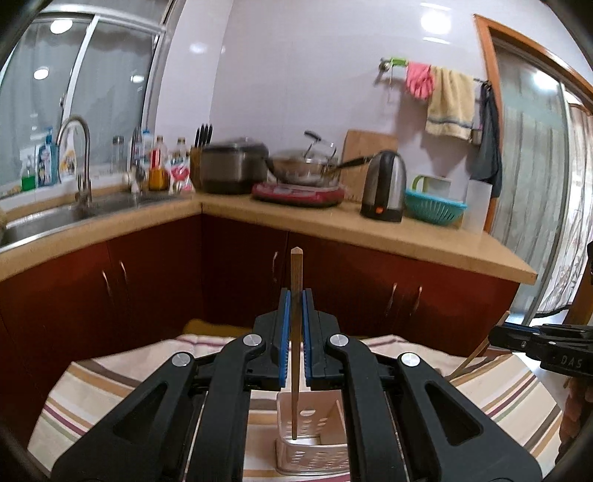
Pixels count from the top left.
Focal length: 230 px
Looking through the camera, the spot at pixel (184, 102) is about 1.105 metres away.
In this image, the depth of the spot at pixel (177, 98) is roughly 1.045 metres.
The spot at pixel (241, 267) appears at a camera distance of 0.769 metres.
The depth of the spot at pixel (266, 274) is 0.730 metres.
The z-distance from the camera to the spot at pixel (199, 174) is 0.897 metres.
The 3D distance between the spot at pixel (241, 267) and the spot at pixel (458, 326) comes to 0.728 metres.
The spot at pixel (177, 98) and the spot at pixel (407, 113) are 1.283 metres apart.
